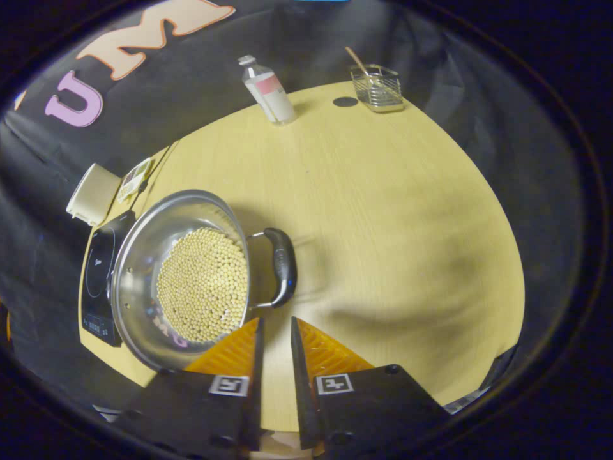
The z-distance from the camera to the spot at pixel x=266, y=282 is 24.3 cm.
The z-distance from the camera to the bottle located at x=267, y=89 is 28.7 cm.
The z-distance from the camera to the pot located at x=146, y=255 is 27.6 cm.
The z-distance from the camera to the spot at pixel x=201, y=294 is 25.3 cm.
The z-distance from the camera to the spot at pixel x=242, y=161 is 35.9 cm.
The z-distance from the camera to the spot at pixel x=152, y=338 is 20.5 cm.
